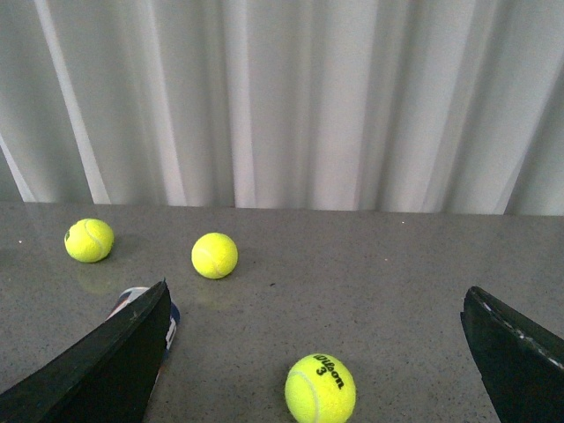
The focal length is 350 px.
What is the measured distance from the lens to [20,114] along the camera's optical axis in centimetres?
62.0

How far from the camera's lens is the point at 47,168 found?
27.23 inches

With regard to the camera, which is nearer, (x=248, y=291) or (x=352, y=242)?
(x=248, y=291)

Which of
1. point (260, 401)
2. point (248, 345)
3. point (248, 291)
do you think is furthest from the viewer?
point (248, 291)

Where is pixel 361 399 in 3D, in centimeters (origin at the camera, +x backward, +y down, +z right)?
(-36.3, 19.1, 8.3)

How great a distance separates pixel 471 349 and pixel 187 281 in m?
0.470

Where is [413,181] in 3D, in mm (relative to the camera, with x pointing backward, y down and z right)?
(-694, -69, 260)

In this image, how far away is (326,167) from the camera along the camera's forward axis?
2.233 feet

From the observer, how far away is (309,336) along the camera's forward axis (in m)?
0.433

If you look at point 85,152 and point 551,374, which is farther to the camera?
point 85,152

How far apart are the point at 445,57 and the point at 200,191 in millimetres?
502

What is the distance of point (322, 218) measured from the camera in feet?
2.240

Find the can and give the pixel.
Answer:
(131, 297)

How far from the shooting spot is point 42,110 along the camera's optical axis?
635 mm

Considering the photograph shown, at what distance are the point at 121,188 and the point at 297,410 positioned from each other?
0.574m

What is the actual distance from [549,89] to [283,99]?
44.9cm

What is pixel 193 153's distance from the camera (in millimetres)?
663

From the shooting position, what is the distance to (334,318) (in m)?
0.458
